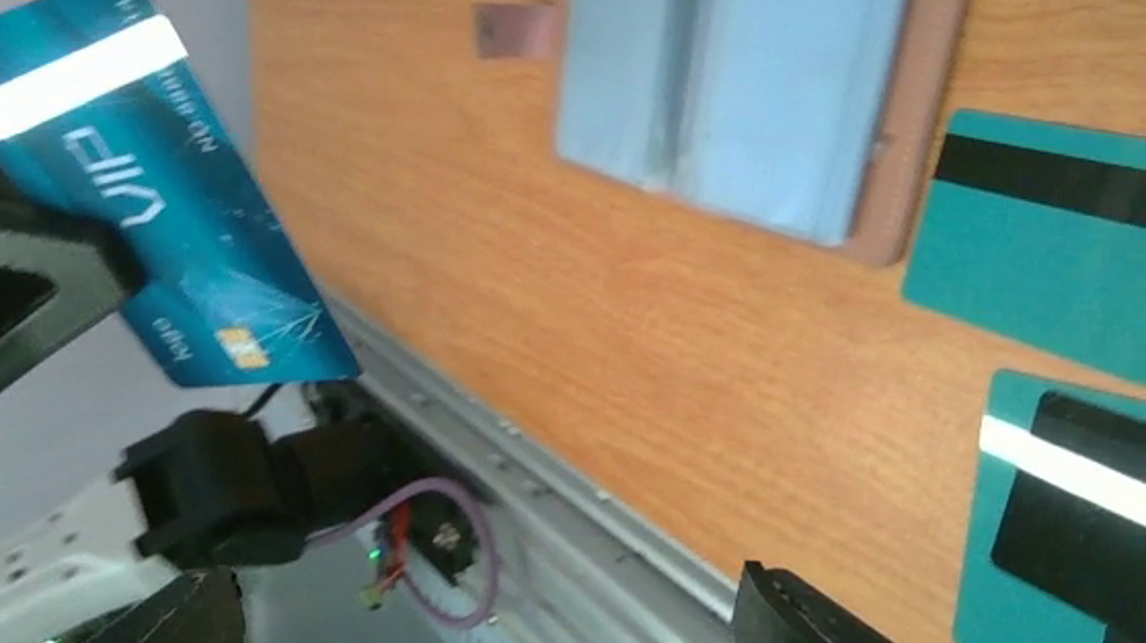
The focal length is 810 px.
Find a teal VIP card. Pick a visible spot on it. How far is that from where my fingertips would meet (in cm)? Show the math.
Where the fingertips would meet: pixel (488, 611), depth ≈ 9.5 cm
Teal VIP card: pixel (1029, 249), depth ≈ 19.9 cm
Forward = object depth - fingertip depth = 19.9 - 9.5 = 10.4 cm
Right of the fingertips ≈ 13.5 cm
Down from the fingertips ≈ -5.3 cm
Total distance = √(forward² + right² + down²) = √(10.4² + 13.5² + (-5.3)²) = 17.8 cm
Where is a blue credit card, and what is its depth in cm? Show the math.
Location: (81, 89)
Opposite edges: (20, 6), (291, 381)
Size in pixels = √((291 - 20)² + (381 - 6)²) = 463 px
True size ≈ 8.4 cm
Distance from the camera = focal length · true size / size in pixels = 810 · 8.4 / 463 = 14.7 cm
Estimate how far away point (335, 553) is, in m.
0.637
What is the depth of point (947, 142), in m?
0.210
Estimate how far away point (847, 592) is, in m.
0.260
